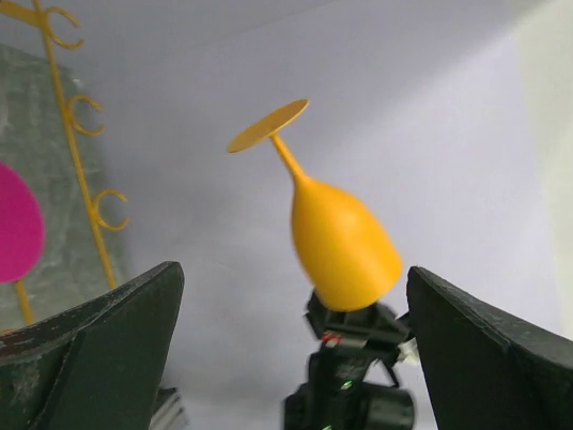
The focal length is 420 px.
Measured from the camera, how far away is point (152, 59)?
2.953 ft

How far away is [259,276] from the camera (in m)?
0.90

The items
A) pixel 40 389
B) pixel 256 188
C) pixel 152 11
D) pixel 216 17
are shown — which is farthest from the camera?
pixel 256 188

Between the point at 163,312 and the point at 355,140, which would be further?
the point at 355,140

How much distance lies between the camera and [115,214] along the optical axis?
3.028 feet

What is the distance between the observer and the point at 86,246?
2.628 ft

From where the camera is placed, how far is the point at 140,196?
938 mm

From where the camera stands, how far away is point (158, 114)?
0.92 metres

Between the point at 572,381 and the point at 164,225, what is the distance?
0.93 m

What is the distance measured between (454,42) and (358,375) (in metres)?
0.67

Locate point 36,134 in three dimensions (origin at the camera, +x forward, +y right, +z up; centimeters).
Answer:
(74.8, -44.4, 14.4)

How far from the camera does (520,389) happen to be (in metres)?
0.08

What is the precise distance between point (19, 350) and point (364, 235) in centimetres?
30.2

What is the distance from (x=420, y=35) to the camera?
802 millimetres

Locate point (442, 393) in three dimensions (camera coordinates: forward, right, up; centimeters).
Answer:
(11.8, 4.4, -5.1)

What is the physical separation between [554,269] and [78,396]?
96.4 centimetres

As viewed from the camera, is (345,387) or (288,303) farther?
(288,303)

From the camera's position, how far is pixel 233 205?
0.90m

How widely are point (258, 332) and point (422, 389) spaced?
0.37 metres

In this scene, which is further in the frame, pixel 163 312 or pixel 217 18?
pixel 217 18

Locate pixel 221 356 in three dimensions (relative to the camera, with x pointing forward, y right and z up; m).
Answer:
(0.940, -0.144, -0.317)

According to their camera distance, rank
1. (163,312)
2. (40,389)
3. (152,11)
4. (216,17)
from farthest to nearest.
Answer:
(216,17) > (152,11) > (163,312) > (40,389)

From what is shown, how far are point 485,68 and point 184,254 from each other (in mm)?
727
